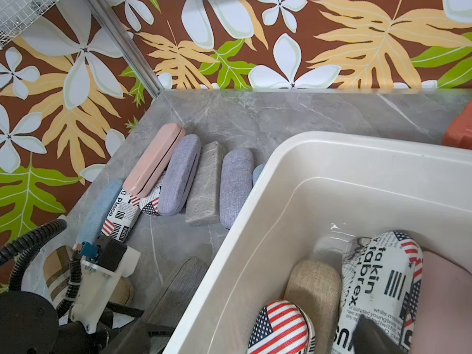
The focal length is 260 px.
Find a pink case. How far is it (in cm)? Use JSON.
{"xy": [144, 176], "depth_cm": 50.2}
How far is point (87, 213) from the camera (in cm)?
62.4
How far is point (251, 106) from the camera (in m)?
0.610
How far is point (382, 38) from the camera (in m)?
0.450
